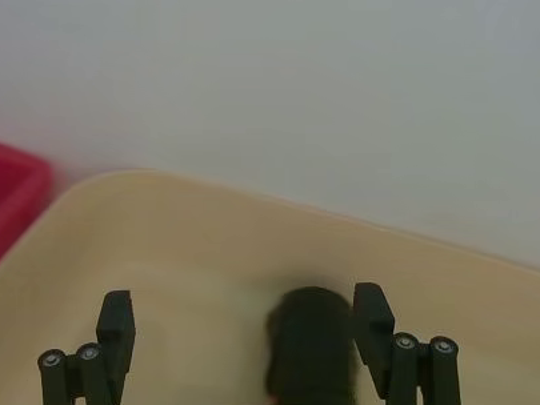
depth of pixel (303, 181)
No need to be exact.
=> 0.31 m
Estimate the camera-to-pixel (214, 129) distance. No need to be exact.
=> 0.30 m
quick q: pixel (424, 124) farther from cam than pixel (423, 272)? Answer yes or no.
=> no
